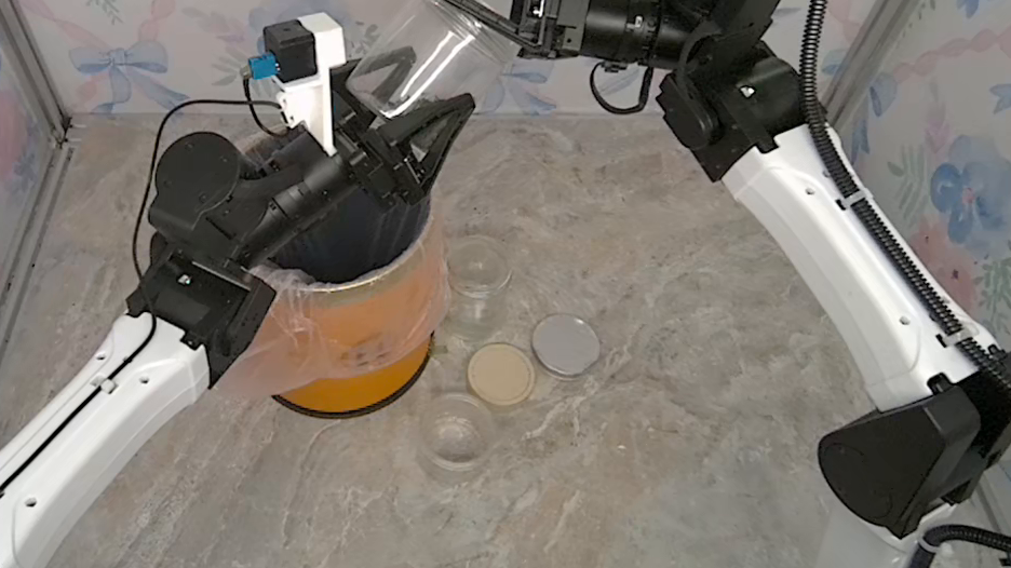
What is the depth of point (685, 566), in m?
0.84
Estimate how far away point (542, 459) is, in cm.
90.7
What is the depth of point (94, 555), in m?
0.84
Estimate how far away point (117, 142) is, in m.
1.21
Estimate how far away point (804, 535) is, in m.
0.85
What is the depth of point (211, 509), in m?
0.87
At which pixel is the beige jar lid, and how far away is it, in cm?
(498, 374), 95.8 cm
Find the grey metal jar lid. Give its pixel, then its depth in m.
(561, 345), 0.992 m
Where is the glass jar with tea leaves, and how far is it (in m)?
(477, 267), 0.937 m
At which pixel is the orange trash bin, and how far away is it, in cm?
(368, 347), 82.2 cm
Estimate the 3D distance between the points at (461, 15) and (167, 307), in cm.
28.4
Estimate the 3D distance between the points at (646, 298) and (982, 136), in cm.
43.1
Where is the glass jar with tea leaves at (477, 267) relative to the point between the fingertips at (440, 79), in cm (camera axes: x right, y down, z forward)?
6.2, 16.8, 32.7
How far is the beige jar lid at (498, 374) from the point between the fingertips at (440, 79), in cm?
46.5
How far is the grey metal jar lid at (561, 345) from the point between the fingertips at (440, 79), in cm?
49.6
